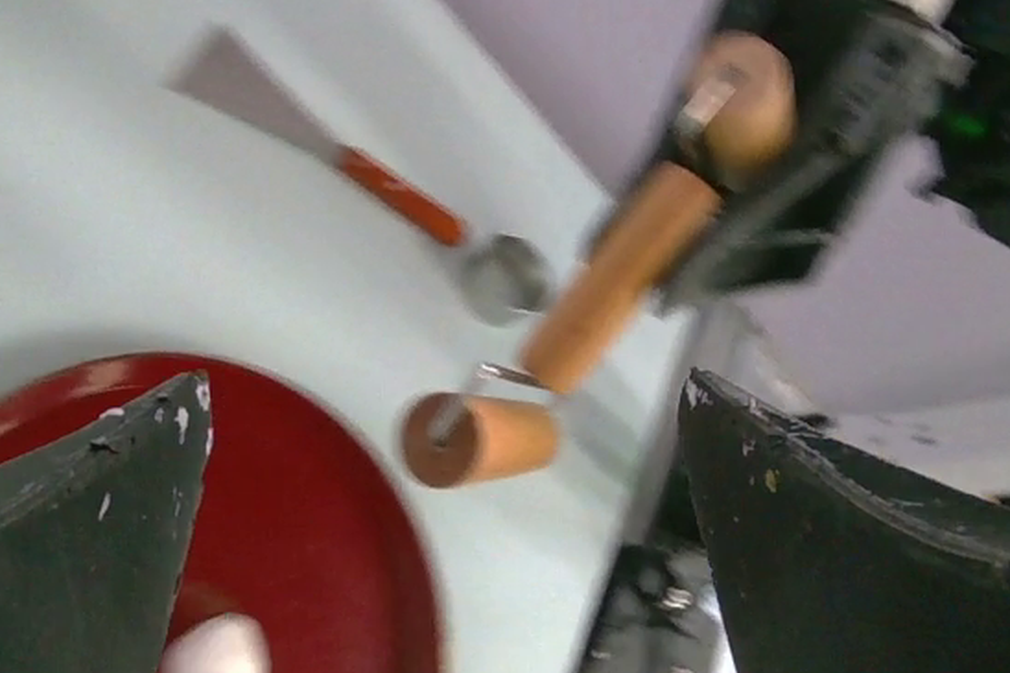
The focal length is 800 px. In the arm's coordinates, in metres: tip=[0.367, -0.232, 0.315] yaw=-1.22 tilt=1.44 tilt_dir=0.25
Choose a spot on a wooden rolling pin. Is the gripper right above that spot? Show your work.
Wooden rolling pin: pixel (496, 443)
Where the gripper would land: (55, 611)
Offset right in the picture ≈ 0.065 m
Offset up in the picture ≈ 0.022 m
Picture right, in the arm's axes = (cos(yaw), sin(yaw)) = (cos(-1.22), sin(-1.22)) = (0.344, -0.939)
Picture up, in the arm's axes = (-sin(yaw), cos(yaw)) = (0.939, 0.344)
Move = offset right · picture right + offset up · picture up = 0.065 · (0.344, -0.939) + 0.022 · (0.939, 0.344) = (0.043, -0.053) m
New position = tip + move = (0.367, -0.232) + (0.043, -0.053) = (0.410, -0.285) m
Length of the move = √(0.043² + (-0.053)²) = 0.068 m
Lined up (within 0.02 m)? 0.068 ≥ 0.02, so no
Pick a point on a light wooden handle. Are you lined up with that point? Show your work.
Light wooden handle: pixel (671, 209)
Where the gripper would land: (55, 611)
Offset right in the picture ≈ 0.109 m
Offset up in the picture ≈ 0.101 m
Picture right, in the arm's axes = (cos(yaw), sin(yaw)) = (cos(-1.22), sin(-1.22)) = (0.344, -0.939)
Picture up, in the arm's axes = (-sin(yaw), cos(yaw)) = (0.939, 0.344)
Move = offset right · picture right + offset up · picture up = 0.109 · (0.344, -0.939) + 0.101 · (0.939, 0.344) = (0.132, -0.068) m
New position = tip + move = (0.367, -0.232) + (0.132, -0.068) = (0.499, -0.300) m
Length of the move = √(0.132² + (-0.068)²) = 0.148 m
Lined up (within 0.02 m)? 0.148 ≥ 0.02, so no
